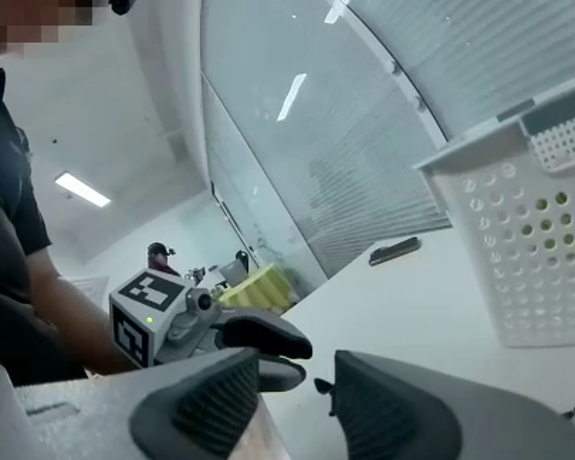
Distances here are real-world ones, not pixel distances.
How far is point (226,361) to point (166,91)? 357.6 cm
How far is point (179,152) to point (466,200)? 459.7 cm
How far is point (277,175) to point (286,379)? 131.1 cm
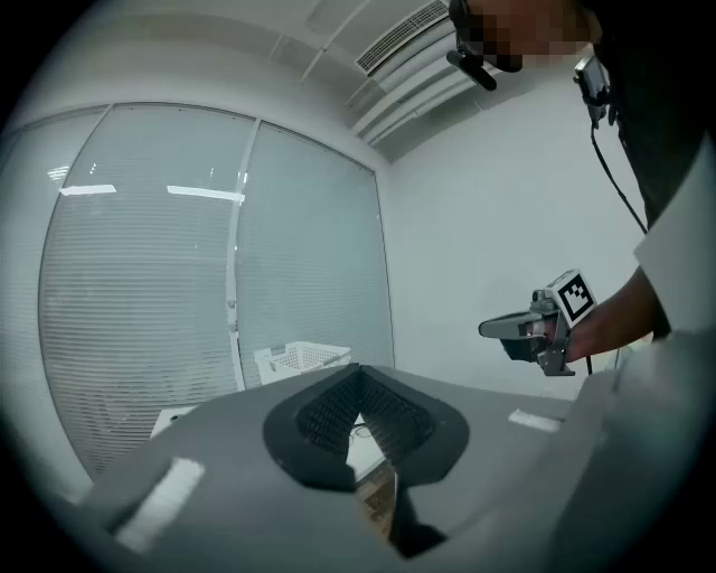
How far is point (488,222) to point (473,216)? 10.4 cm
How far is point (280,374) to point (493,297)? 119.1 cm
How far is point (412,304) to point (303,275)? 81.2 cm
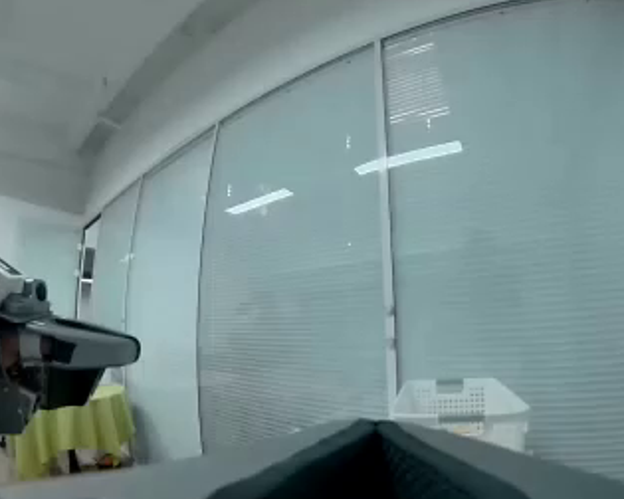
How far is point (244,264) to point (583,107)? 151.1 cm
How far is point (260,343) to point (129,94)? 309.6 cm
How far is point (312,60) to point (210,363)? 167.5 cm
